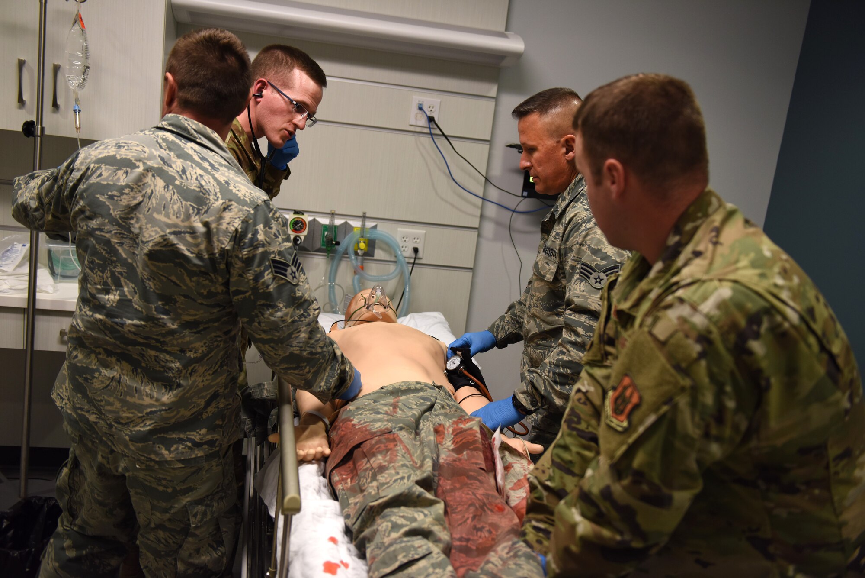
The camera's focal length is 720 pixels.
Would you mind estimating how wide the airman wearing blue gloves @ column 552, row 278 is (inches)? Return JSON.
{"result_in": 17.5}
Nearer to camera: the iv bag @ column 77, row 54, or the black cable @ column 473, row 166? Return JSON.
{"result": "iv bag"}
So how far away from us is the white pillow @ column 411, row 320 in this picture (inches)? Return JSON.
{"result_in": 110.2}
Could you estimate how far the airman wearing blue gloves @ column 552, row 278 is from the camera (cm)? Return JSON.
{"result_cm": 198.6}
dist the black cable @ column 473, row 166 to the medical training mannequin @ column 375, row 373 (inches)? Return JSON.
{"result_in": 48.6}
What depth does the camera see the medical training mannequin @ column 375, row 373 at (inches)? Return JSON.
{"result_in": 77.0}
